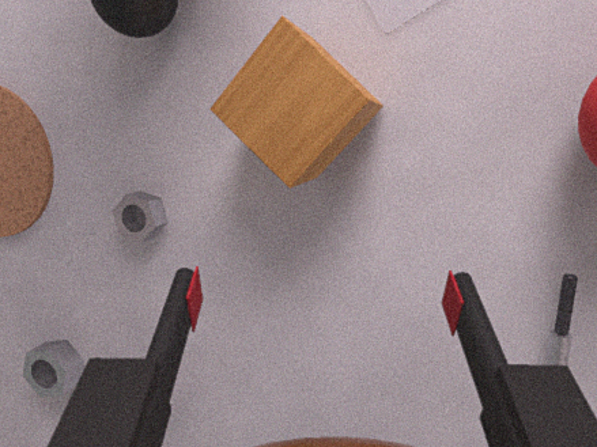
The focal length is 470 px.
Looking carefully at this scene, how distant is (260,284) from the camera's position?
0.898ft

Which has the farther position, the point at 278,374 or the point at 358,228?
the point at 278,374

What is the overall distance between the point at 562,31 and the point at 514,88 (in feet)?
0.098

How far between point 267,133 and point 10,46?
198 millimetres

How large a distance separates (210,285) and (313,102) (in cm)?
13.8

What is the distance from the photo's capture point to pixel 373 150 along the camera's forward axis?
0.241 metres

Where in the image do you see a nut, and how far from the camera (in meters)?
(131, 220), 0.283 meters

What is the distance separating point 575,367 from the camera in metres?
0.233

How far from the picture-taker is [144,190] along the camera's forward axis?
11.17 inches

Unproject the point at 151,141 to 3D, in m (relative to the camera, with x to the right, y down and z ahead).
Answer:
(-0.086, -0.048, 0.276)

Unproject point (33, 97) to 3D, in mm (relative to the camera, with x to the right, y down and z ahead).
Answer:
(-164, -78, 293)

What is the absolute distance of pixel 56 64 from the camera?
0.284 meters

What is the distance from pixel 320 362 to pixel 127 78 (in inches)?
7.79

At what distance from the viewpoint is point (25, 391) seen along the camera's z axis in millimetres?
343

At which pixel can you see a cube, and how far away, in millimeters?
(294, 105), 197 millimeters

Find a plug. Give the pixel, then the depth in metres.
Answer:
[562, 324], 0.224 metres

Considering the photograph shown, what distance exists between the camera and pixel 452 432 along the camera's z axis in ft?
0.847

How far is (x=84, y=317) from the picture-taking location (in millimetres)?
315

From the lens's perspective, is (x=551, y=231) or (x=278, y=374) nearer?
(x=551, y=231)
